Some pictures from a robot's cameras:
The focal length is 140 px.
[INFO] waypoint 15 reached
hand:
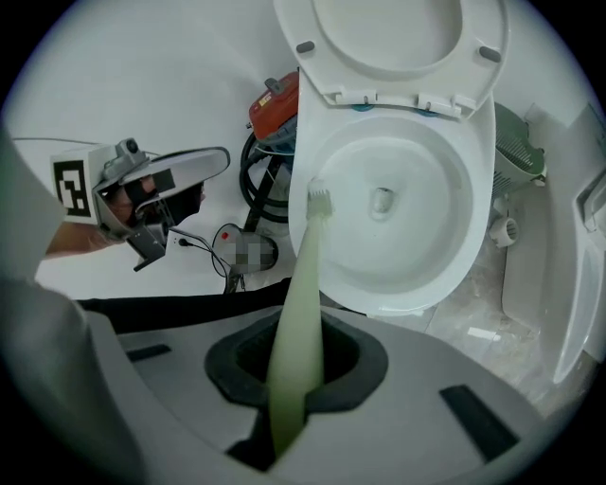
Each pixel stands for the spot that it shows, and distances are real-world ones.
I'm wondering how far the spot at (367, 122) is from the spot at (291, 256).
65.2 centimeters

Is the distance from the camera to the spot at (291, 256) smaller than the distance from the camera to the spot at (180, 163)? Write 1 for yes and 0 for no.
0

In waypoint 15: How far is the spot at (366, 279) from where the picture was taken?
26.3 centimeters

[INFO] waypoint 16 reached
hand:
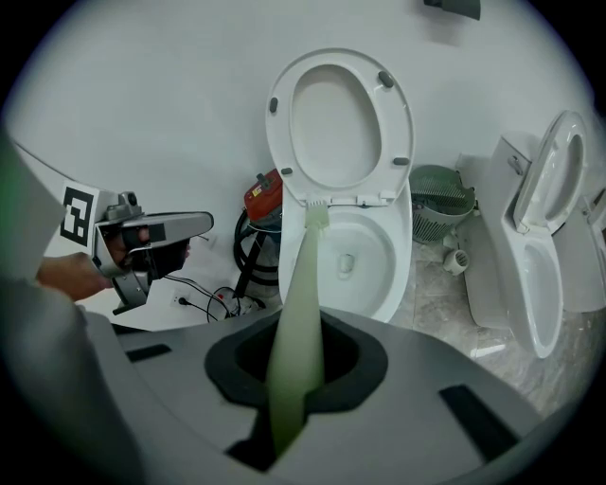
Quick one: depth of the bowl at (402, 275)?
31.8 centimeters

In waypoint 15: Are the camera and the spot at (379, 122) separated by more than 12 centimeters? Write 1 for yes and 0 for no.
1

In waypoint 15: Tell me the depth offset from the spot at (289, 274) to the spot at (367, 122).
-49.8 centimeters

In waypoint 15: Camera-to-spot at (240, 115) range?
54.9 centimeters

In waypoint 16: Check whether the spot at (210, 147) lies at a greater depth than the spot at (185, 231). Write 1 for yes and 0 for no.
1

